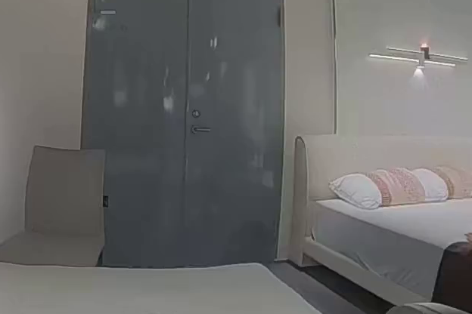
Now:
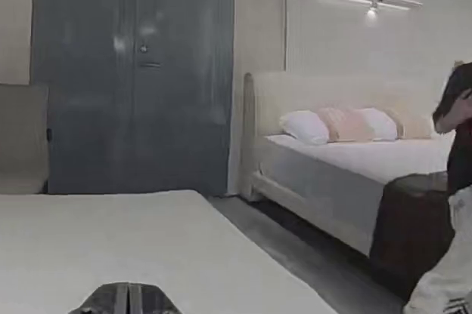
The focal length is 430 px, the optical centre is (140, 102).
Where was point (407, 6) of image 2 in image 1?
[452, 62]
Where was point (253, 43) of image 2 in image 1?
[304, 106]
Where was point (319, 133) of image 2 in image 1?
[372, 197]
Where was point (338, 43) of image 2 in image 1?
[387, 103]
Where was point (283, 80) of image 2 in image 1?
[333, 143]
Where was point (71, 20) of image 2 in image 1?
[123, 84]
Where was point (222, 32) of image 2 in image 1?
[272, 96]
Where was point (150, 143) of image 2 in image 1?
[201, 207]
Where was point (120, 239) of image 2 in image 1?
out of view
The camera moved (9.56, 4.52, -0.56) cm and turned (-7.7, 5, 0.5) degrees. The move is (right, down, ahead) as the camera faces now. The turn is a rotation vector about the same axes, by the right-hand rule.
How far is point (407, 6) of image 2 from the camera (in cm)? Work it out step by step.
In image 1: (452, 62)
Lens distortion: too large to triangulate
Estimated depth ≈ 335.0 cm
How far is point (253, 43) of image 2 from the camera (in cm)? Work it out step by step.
In image 1: (304, 106)
Lens distortion: too large to triangulate
Estimated depth ≈ 310.5 cm
